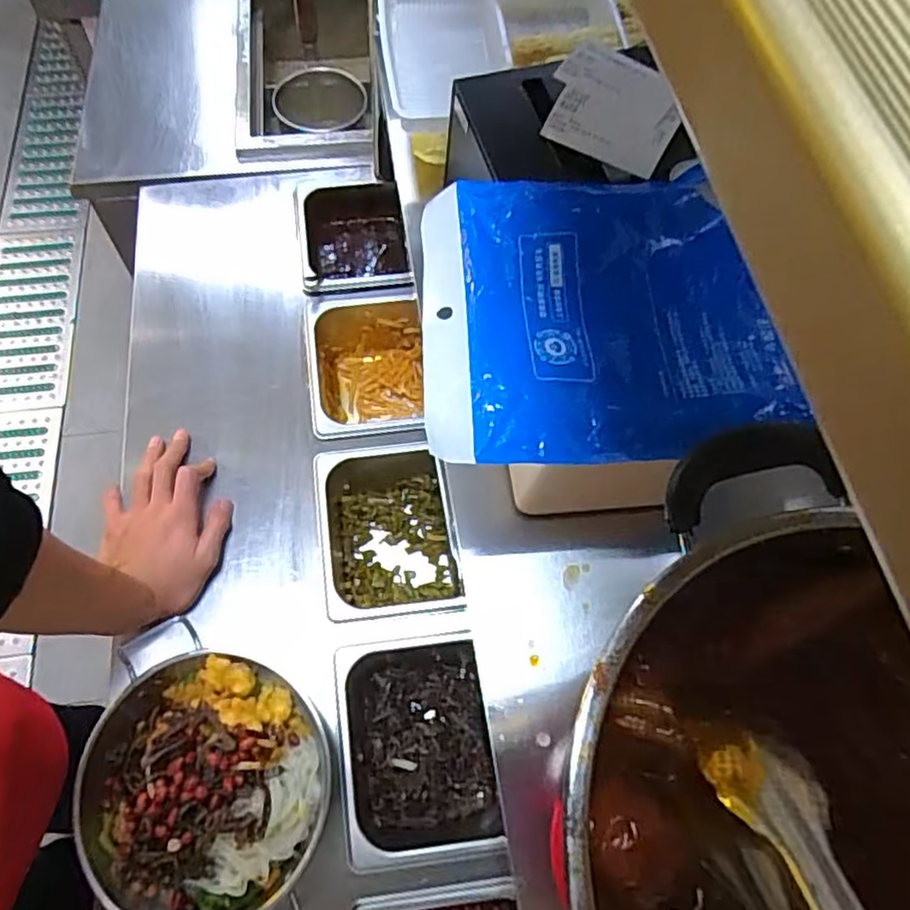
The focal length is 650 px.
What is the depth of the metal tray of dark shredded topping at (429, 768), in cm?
59.4
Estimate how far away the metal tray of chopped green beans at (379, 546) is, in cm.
67.6
